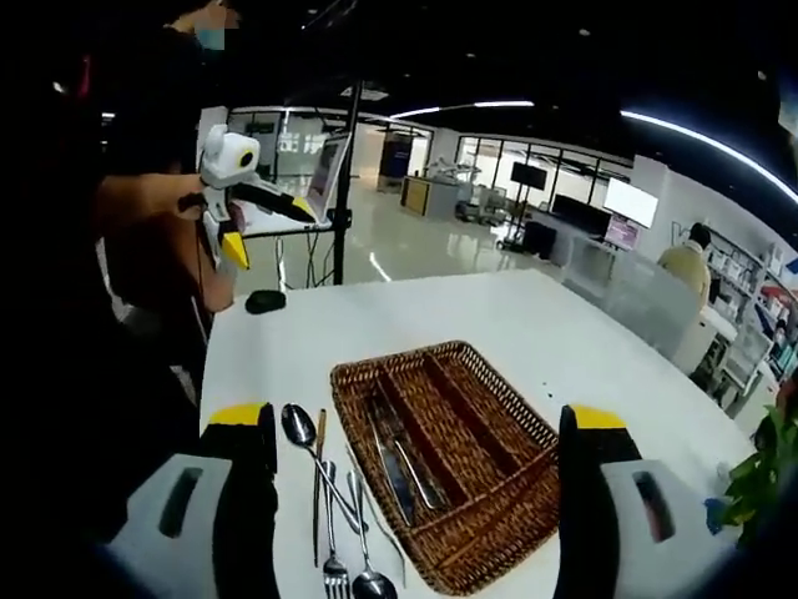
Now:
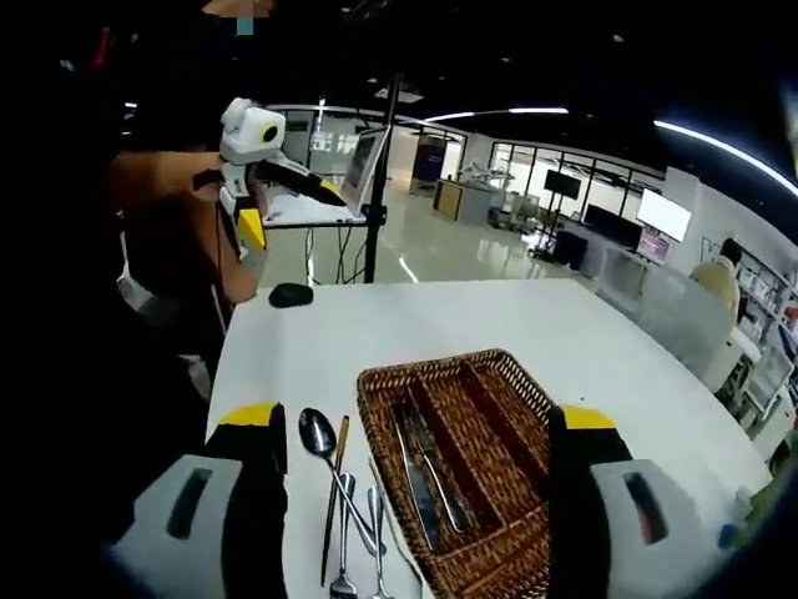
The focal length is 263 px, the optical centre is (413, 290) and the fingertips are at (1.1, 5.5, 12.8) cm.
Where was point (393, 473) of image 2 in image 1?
[367, 456]
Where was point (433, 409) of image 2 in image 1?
[399, 398]
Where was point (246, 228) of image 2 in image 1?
[229, 249]
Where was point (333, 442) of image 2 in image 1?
[313, 433]
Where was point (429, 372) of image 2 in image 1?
[395, 365]
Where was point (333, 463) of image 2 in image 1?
[314, 452]
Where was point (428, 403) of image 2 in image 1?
[395, 393]
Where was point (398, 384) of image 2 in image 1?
[368, 378]
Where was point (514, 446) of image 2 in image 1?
[477, 428]
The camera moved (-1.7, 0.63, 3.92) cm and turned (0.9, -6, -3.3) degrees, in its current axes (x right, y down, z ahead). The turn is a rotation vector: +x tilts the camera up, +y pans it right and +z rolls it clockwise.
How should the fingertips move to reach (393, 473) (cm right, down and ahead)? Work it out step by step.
In image 1: (367, 456)
Lens distortion: too large to triangulate
Estimated depth ≈ 21.5 cm
Right of the camera ≈ -2.0 cm
Down from the camera ≈ 18.2 cm
Offset = (right, down, depth) − fingertips = (-2.0, 18.2, 21.5) − (1.1, 5.5, 12.8) = (-3.1, 12.7, 8.7) cm
If I closed now, would that point be between the fingertips? no
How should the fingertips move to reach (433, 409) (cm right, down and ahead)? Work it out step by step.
In image 1: (399, 398)
Lens distortion: too large to triangulate
Estimated depth ≈ 31.1 cm
Right of the camera ≈ 2.5 cm
Down from the camera ≈ 15.3 cm
Offset = (right, down, depth) − fingertips = (2.5, 15.3, 31.1) − (1.1, 5.5, 12.8) = (1.4, 9.8, 18.3) cm
If I closed now, would that point be between the fingertips? no
